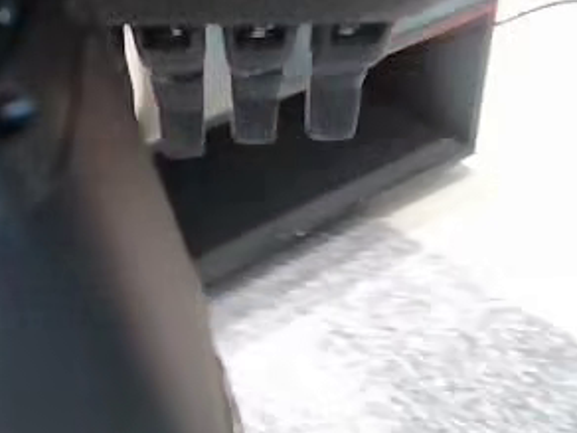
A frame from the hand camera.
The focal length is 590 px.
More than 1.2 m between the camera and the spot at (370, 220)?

no

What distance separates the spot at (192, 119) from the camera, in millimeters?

136 mm

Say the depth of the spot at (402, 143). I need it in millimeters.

701 mm

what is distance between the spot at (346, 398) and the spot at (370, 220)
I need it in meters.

0.230 m

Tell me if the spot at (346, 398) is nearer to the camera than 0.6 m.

yes

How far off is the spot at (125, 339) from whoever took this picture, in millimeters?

72 mm

